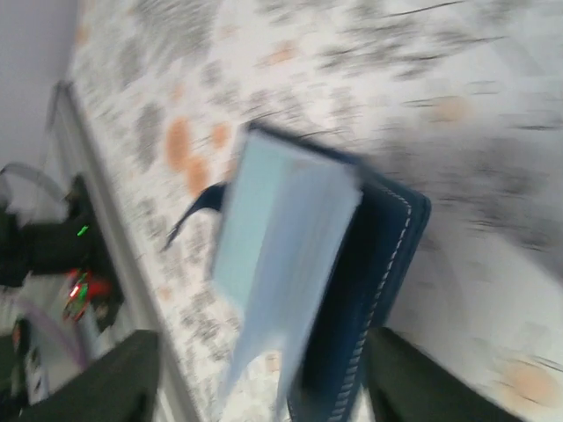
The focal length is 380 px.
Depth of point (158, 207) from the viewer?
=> About 312 millimetres from the camera.
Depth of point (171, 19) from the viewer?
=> About 297 millimetres from the camera.
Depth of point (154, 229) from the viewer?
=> About 318 millimetres from the camera.
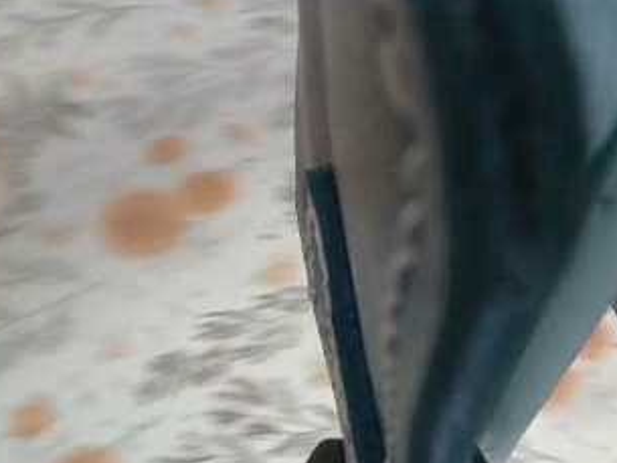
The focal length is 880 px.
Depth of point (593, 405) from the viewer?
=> About 434 millimetres from the camera.
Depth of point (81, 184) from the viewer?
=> About 490 millimetres from the camera.
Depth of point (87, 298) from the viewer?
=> About 446 millimetres from the camera.
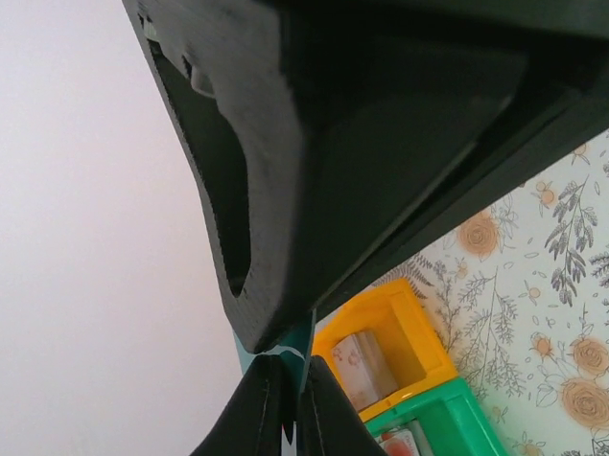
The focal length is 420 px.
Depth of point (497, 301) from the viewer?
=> About 422 millimetres from the camera.
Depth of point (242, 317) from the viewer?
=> About 84 millimetres from the camera.
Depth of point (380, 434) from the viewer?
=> About 504 millimetres from the camera.
